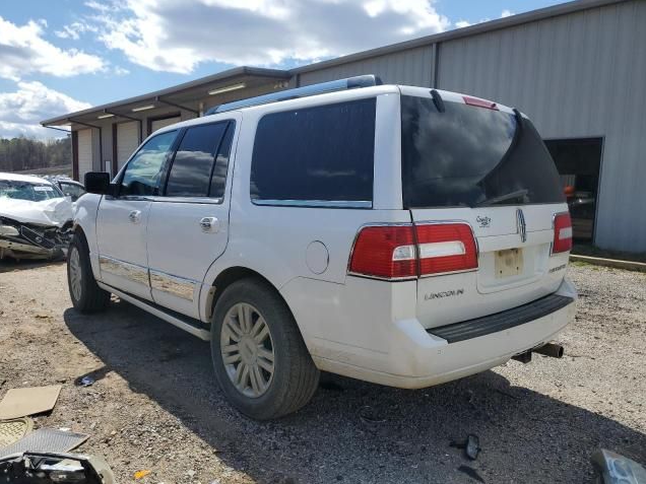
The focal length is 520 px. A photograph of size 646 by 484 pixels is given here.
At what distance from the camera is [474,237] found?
2.72 m

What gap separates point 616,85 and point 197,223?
30.4ft

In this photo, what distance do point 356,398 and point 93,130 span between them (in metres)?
28.1

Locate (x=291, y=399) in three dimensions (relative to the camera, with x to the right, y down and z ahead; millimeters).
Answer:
(-189, 929, 3044)

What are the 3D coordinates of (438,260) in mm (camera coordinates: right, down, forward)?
(572, 91, 2558)

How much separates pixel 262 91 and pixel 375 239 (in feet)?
50.5

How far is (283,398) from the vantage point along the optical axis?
9.96 feet

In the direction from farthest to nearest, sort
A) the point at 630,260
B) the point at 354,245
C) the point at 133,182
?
the point at 630,260 > the point at 133,182 > the point at 354,245

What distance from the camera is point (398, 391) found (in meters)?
3.74

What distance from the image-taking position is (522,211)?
10.1 ft

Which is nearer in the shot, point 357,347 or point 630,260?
point 357,347

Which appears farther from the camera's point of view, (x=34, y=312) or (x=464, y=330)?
(x=34, y=312)

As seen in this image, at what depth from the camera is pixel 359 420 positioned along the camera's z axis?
3.32 meters

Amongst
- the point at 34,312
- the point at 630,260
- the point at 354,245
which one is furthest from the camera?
the point at 630,260

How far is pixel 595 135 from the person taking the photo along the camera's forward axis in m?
10.1

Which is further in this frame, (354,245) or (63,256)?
(63,256)

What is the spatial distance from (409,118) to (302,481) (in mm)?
1958

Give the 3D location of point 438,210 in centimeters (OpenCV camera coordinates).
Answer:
(58, -16, 261)

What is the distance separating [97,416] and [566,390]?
3.30m

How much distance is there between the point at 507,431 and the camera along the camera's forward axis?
3.19 metres

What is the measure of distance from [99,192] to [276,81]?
1198cm

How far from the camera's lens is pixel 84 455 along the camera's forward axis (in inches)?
103

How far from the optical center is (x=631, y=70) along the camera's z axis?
9542 mm
